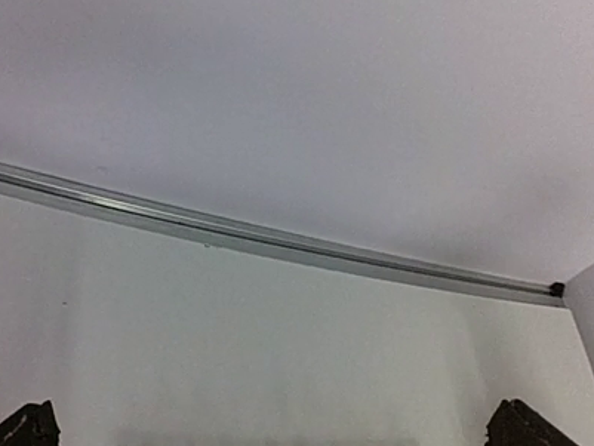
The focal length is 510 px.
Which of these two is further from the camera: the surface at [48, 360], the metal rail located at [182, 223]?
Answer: The farther one is the metal rail located at [182, 223].
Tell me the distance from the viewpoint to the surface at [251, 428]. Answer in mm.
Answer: 373 mm or so.
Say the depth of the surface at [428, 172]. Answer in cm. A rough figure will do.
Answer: Depth: 49 cm.
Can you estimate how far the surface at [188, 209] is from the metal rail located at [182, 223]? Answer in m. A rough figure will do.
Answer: About 0.02 m, straight-line.
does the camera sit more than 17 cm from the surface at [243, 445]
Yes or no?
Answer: Yes
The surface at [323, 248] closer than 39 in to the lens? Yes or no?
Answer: Yes
